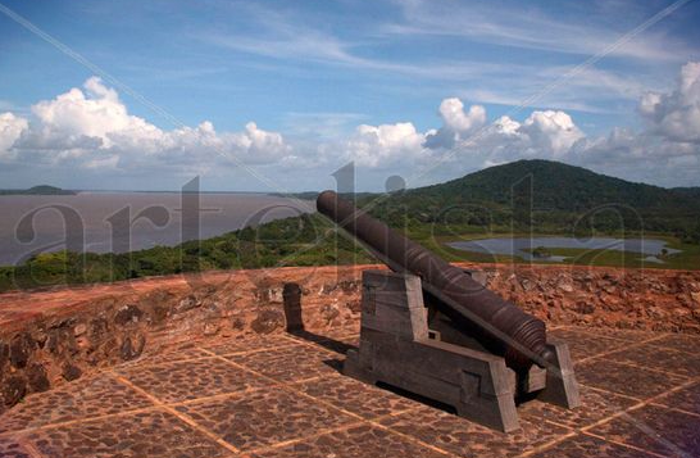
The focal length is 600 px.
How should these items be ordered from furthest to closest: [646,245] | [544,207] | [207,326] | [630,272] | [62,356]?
[544,207] → [646,245] → [630,272] → [207,326] → [62,356]

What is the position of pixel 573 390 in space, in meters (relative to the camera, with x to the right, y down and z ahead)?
(1.82, 1.32, 4.95)

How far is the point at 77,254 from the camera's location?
12.1m

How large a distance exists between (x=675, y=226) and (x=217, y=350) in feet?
62.2

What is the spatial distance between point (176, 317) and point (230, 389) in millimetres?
1646

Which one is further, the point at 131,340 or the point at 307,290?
the point at 307,290

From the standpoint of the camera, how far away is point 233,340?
6.93 m

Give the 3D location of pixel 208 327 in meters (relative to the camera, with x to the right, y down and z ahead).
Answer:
(-1.60, 1.11, 6.73)

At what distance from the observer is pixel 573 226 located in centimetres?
1937

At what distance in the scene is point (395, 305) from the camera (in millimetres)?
5088

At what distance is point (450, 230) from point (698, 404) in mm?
10670

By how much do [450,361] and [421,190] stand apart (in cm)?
2138

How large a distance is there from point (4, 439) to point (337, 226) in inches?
129

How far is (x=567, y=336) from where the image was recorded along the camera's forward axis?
25.5 ft

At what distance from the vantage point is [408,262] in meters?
5.23

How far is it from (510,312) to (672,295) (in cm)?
475

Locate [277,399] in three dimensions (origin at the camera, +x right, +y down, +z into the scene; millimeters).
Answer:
(-586, 1378, 4842)

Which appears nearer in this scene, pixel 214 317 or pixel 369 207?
pixel 214 317

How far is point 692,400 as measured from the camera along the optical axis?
5294mm

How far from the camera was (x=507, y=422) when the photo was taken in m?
4.33

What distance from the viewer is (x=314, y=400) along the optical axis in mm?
4869

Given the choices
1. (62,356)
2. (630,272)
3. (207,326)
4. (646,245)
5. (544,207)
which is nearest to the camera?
(62,356)

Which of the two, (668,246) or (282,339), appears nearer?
(282,339)
